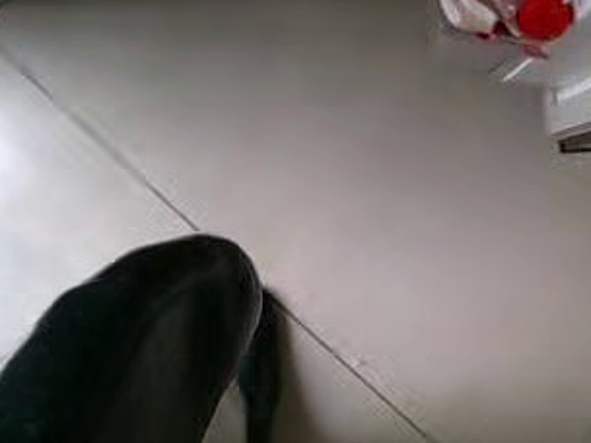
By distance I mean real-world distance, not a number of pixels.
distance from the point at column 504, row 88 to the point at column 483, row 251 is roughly 13.7 centimetres
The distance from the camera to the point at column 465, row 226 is 63.8 centimetres.
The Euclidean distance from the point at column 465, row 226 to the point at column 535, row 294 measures 8.2 centimetres.
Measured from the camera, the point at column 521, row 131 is 62.9 centimetres away.
